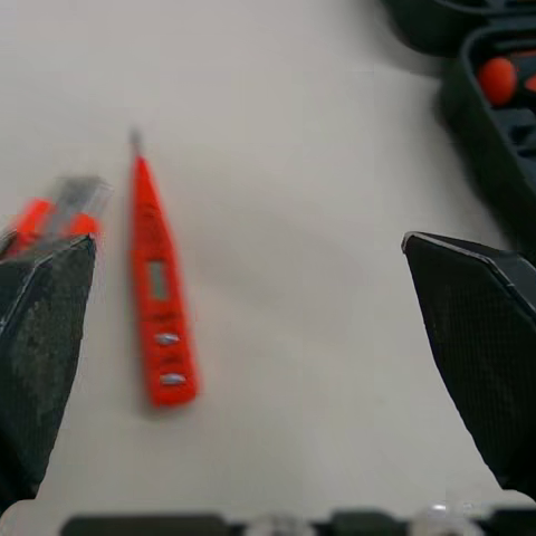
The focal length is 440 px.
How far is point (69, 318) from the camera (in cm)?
8.1
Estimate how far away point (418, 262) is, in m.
0.096
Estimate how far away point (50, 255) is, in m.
0.074
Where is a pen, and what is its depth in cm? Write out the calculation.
Pixel: (158, 303)
Opposite edges: (131, 272), (179, 265)
Span in pixels = sqrt((179 - 131)**2 + (272 - 265)**2) = 49 px
True span ~ 2.2 cm
Depth = focal length * true span / span in pixels = 440 * 2.2 / 49 = 19.8 cm
